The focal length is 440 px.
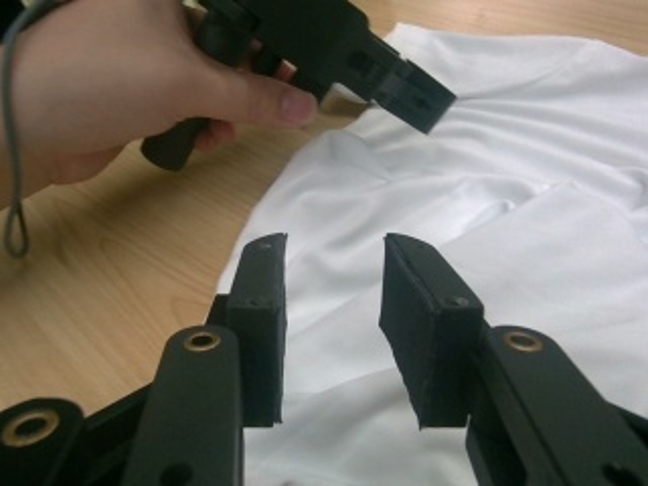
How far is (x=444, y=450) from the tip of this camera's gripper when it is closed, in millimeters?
77

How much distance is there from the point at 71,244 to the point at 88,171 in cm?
5.1

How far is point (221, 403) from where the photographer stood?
5.5 cm

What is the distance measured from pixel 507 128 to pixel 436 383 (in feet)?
0.721

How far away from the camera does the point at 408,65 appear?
7.68 inches

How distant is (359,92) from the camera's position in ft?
0.596

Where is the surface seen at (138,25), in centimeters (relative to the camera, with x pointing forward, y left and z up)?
(16.7, 7.2, 8.5)

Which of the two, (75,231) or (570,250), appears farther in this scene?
(75,231)

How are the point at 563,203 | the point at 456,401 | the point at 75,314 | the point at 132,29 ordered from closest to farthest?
the point at 456,401
the point at 132,29
the point at 75,314
the point at 563,203

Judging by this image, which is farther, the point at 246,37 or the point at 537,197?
the point at 537,197

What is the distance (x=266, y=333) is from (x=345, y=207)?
134 millimetres

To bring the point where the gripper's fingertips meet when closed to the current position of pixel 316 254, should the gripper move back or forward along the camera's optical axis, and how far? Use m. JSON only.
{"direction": "forward", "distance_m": 0.081}

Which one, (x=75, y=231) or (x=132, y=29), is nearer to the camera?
(x=132, y=29)

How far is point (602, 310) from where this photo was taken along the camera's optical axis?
0.179 metres

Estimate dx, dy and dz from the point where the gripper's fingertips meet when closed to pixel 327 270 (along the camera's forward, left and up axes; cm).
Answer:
(7.9, 0.1, -0.5)

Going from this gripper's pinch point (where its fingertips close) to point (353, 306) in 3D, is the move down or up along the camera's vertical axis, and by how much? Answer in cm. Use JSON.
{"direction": "down", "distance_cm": 2.0}

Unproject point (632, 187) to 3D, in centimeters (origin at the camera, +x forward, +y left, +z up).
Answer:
(22.1, -14.9, 2.7)

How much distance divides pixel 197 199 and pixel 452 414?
18.9cm

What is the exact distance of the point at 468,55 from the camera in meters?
0.310

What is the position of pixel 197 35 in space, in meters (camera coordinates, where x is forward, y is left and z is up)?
(0.184, 0.054, 0.088)

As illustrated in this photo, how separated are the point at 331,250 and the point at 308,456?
84 millimetres

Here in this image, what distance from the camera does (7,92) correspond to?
0.154 metres

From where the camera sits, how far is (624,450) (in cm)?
5.0

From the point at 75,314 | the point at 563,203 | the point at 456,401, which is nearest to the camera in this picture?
the point at 456,401

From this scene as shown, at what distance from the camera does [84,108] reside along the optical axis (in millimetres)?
163

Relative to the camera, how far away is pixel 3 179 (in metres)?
0.171

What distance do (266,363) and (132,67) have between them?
5.52 inches
